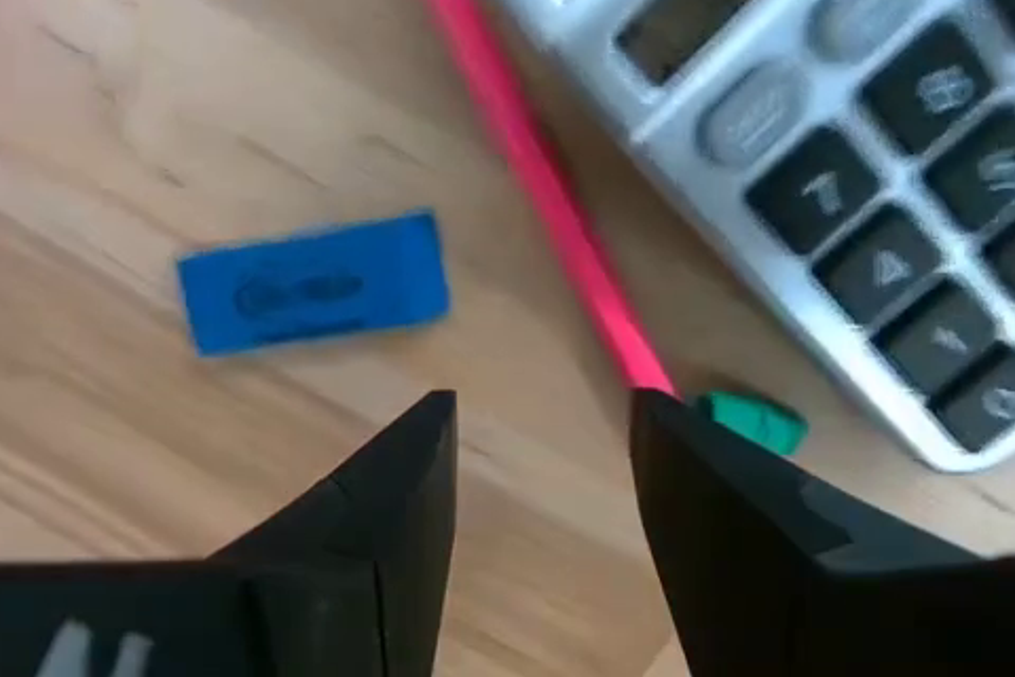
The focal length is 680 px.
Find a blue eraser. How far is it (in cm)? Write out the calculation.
Pixel: (316, 282)
Endpoints: (187, 311), (443, 263)
Size in the image = sqrt((443 - 187)^2 + (311 - 263)^2) = 260 px
Physical size: about 5.3 cm
Depth = focal length * physical size / size in the image = 680 * 5.3 / 260 = 13.9 cm
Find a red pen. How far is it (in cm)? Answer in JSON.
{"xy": [525, 151], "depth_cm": 12.7}
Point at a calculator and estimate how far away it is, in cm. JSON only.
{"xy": [897, 151], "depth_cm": 10.9}
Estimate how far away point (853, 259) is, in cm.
11.4
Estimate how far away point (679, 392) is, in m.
0.138
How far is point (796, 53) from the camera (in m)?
0.106
